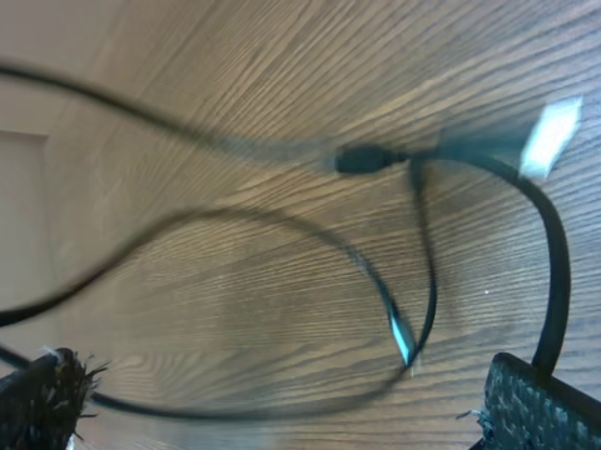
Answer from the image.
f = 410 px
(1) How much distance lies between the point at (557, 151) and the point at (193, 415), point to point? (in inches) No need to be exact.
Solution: roughly 19 in
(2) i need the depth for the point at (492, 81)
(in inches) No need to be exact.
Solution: It's 10 in away.
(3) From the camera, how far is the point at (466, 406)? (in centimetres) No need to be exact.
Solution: Roughly 26 cm from the viewpoint.
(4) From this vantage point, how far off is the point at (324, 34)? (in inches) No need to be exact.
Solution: Approximately 13 in.
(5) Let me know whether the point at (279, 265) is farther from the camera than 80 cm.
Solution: No.
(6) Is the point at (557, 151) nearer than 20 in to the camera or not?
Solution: Yes.
